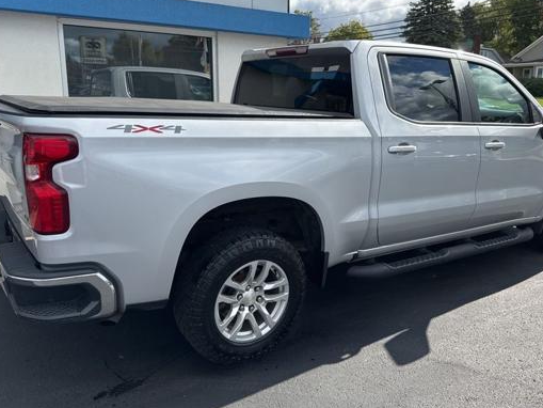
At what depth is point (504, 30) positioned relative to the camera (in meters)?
70.7

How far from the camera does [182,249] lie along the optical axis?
126 inches

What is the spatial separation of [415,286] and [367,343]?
1253mm

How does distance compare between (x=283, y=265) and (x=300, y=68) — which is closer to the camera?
(x=283, y=265)

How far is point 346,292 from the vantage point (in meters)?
4.63

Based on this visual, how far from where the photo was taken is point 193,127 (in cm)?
286

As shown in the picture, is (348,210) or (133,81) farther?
(133,81)

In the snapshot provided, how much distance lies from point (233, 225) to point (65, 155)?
1114 mm

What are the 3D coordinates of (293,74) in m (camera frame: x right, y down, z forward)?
(0.18, -1.06, 4.34)

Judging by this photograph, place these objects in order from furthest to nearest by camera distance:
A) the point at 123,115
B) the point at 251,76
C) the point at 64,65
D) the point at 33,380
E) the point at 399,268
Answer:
the point at 64,65
the point at 251,76
the point at 399,268
the point at 33,380
the point at 123,115

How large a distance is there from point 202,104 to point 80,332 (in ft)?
5.96

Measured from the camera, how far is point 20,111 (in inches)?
113

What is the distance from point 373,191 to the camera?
3.63 m

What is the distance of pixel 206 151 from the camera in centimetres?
290

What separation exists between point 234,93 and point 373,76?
168cm

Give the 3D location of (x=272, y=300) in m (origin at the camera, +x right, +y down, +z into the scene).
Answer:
(0.01, 0.61, 3.35)

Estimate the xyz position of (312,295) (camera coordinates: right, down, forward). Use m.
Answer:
(0.35, 0.79, 4.56)

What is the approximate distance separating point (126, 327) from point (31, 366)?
27.2 inches

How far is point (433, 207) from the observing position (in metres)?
4.01

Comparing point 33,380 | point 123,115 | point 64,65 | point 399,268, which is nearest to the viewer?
point 123,115

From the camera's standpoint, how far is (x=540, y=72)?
57.6 meters

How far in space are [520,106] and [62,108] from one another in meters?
3.89

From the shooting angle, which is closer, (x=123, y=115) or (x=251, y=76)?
(x=123, y=115)
